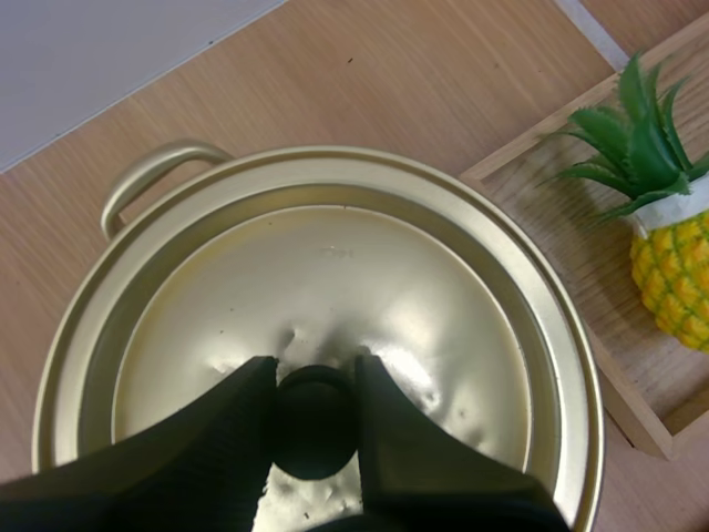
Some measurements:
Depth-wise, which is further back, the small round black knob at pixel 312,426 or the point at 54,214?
point at 54,214

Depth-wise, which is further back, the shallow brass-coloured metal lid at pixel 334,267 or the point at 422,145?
point at 422,145

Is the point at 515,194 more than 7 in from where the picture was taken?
yes

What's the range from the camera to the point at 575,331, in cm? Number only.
14.5

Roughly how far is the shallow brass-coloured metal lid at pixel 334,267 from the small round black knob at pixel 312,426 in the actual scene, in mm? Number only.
55

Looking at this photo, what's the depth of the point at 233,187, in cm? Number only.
14.7

